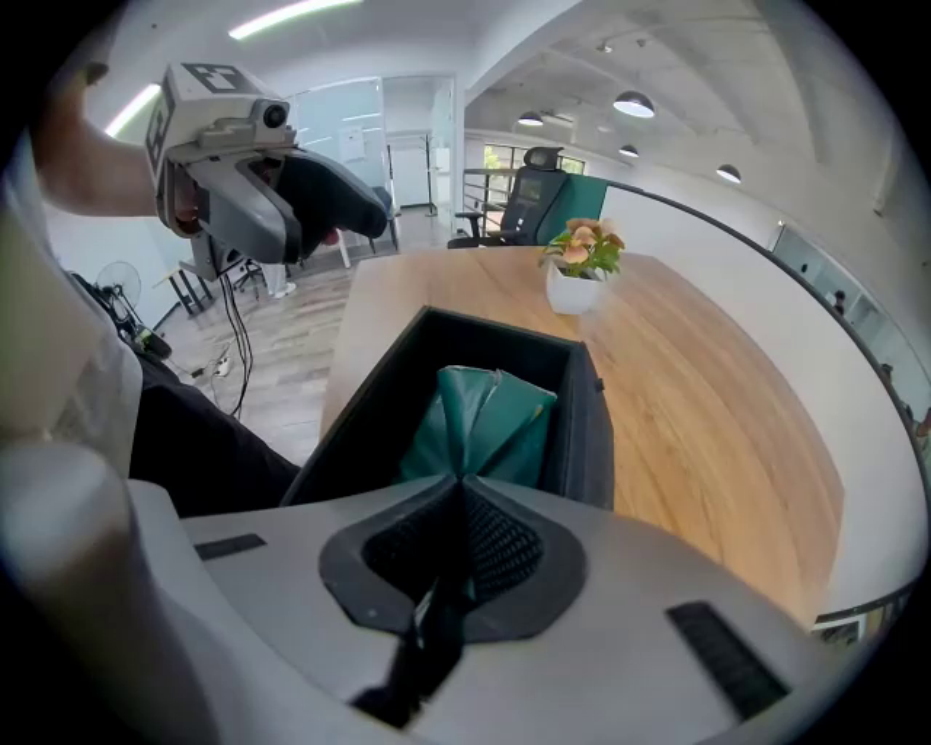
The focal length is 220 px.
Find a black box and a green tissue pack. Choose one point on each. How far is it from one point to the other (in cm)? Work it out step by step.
Black box: at (589, 424), depth ~ 10.7 cm
Green tissue pack: at (489, 409), depth ~ 13.5 cm
Gap in the image plane ~ 5.2 cm
Depth gap = 13.5 - 10.7 = 2.8 cm
Straight-line distance = sqrt(gap in the image plane**2 + depth gap**2) = sqrt(5.2**2 + 2.8**2) = 5.9 cm
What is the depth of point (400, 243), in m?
2.91
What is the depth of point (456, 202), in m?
2.98
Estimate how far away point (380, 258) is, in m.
0.48
